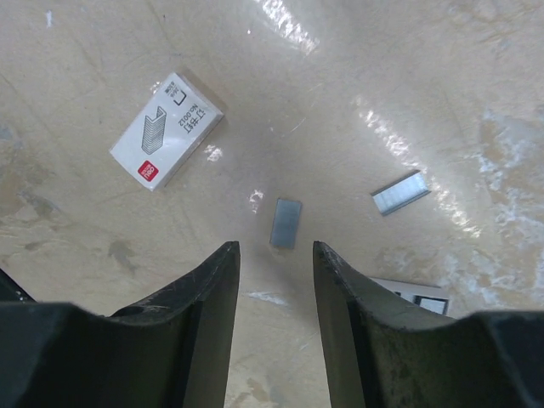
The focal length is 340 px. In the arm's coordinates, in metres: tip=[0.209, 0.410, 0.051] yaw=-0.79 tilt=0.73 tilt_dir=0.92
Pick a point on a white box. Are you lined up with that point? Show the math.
White box: pixel (174, 122)
Spot straight below the gripper: (284, 231)
Error right in the picture ≈ -0.053 m
Error up in the picture ≈ 0.057 m
Picture right, in the arm's axes = (cos(yaw), sin(yaw)) = (cos(-0.79), sin(-0.79)) = (0.704, -0.710)
Picture up, in the arm's axes = (-sin(yaw), cos(yaw)) = (0.710, 0.704)
Move = error right × picture right + error up × picture up = -0.053 × (0.704, -0.710) + 0.057 × (0.710, 0.704) = (0.003, 0.078) m
Target = tip + move = (0.209, 0.410) + (0.003, 0.078) = (0.212, 0.488) m
Length of the move = √(0.003² + 0.078²) = 0.078 m
Lined up (within 0.02 m)? 0.078 ≥ 0.02, so no
